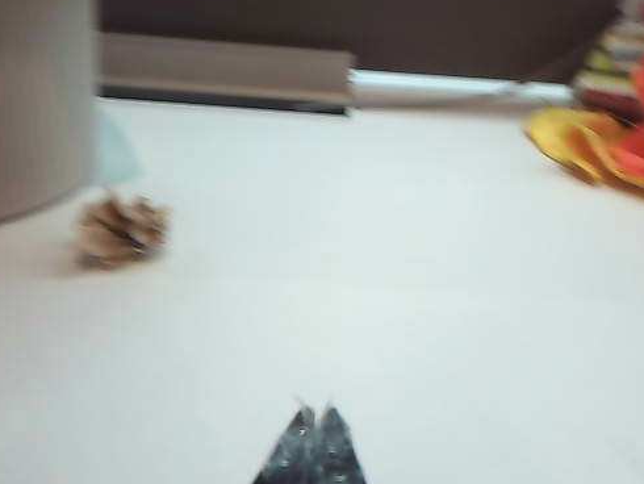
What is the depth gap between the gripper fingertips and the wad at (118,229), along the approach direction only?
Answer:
27 centimetres
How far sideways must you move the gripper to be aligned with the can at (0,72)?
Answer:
Left 25 centimetres
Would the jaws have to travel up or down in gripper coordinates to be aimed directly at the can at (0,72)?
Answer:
Down
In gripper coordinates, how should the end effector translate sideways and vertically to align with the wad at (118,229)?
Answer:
Left 17 centimetres and down 16 centimetres
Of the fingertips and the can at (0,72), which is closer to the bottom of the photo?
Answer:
The fingertips
